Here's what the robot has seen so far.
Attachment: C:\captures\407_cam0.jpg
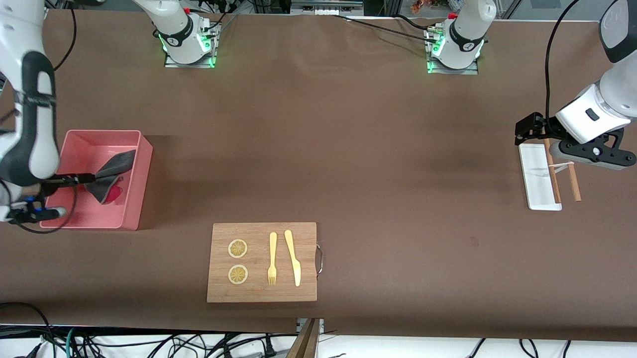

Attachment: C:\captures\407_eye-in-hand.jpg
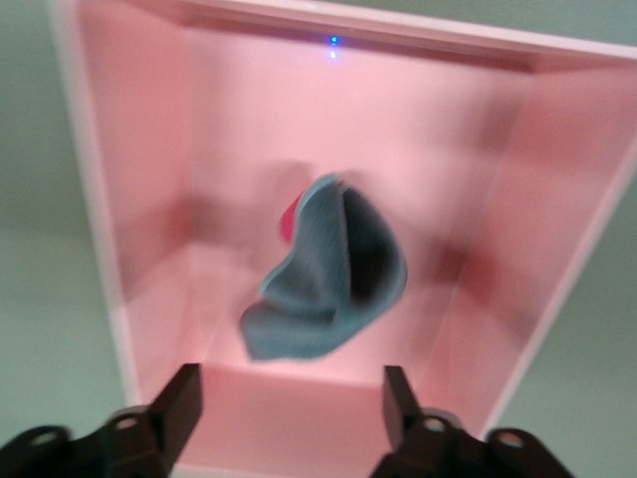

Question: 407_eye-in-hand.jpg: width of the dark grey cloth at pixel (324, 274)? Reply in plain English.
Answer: 2.6 inches

